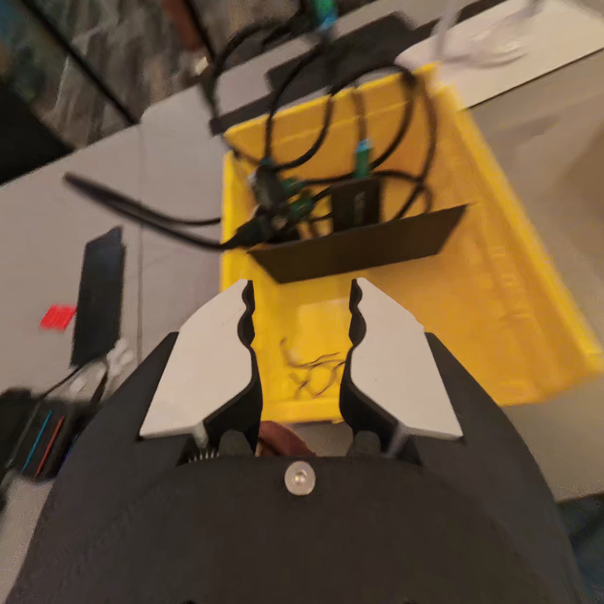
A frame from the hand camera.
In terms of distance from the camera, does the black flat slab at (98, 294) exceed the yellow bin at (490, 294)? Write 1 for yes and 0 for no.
1
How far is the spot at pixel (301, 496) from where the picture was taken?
4.7 cm
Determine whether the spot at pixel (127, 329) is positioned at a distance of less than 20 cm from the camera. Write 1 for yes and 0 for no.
0
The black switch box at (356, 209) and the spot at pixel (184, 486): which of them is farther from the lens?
the black switch box at (356, 209)
